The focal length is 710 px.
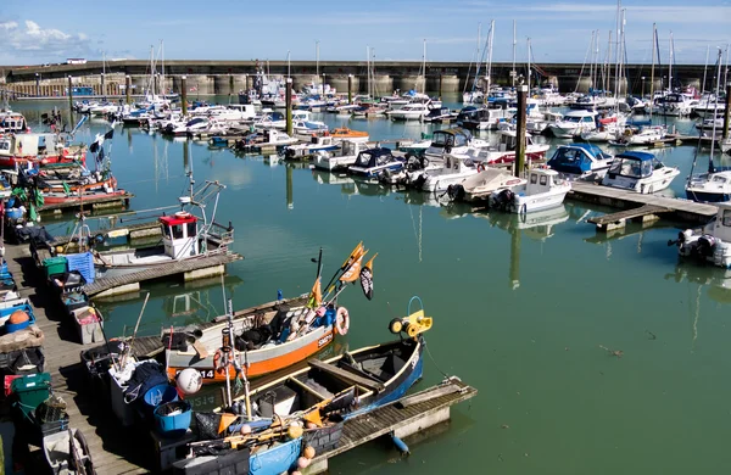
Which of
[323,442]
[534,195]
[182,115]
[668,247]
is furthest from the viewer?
[182,115]

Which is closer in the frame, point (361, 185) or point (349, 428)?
point (349, 428)

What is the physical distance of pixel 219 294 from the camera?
58.9ft

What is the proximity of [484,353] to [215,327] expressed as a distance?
5.31m

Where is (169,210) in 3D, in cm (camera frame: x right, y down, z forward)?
(-729, -102, 2633)

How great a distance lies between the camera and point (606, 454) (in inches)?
421

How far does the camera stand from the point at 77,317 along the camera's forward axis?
43.7 ft

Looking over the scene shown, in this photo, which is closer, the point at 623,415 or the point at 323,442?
the point at 323,442

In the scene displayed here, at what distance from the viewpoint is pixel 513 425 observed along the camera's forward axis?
11430 mm

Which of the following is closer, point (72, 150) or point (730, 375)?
point (730, 375)

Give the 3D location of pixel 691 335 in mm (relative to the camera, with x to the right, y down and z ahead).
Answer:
(7125, 2144, 15438)

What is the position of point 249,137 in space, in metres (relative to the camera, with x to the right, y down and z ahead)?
(-7.34, -6.34, 44.56)

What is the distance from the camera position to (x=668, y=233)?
23.7 m

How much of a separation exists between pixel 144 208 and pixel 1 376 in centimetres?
1632

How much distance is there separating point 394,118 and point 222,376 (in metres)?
55.8

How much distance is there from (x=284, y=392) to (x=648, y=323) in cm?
909

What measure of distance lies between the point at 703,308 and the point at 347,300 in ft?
28.5

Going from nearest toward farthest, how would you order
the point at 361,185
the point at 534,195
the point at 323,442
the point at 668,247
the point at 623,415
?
the point at 323,442 < the point at 623,415 < the point at 668,247 < the point at 534,195 < the point at 361,185

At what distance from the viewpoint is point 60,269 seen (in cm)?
1616

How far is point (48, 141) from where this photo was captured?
36188mm

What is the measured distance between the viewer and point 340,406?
1033 centimetres

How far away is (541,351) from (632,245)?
9.85 m

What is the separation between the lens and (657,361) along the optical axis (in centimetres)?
1394
